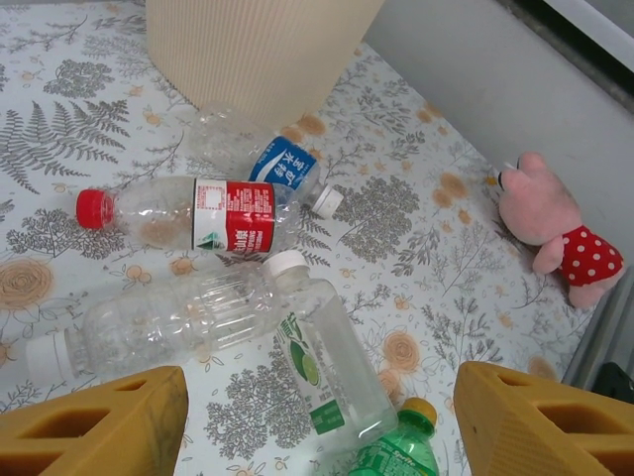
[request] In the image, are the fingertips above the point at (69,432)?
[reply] yes
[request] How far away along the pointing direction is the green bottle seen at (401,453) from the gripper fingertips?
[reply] roughly 0.115m
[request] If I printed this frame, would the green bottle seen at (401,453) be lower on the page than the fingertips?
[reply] yes
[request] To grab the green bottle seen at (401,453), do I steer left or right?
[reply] right
